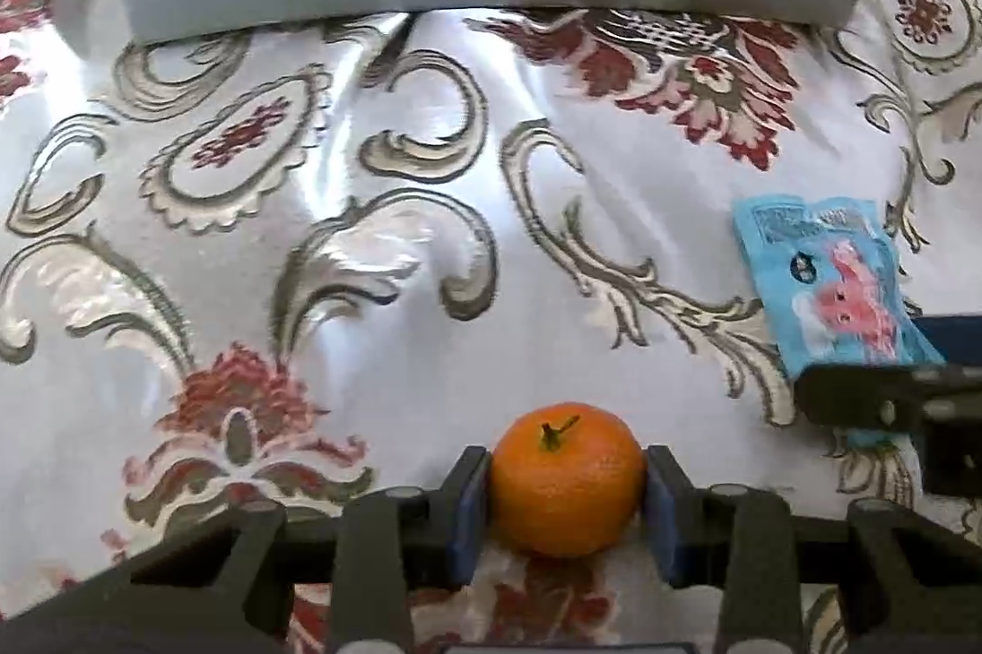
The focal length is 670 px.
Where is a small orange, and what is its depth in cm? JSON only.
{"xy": [565, 477], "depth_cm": 13.5}
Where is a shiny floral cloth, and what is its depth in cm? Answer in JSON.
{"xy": [201, 264], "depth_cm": 16.3}
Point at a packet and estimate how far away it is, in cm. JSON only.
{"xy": [829, 281], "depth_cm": 20.8}
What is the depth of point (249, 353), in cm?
16.4
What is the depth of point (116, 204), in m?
0.170
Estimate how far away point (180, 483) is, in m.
0.138
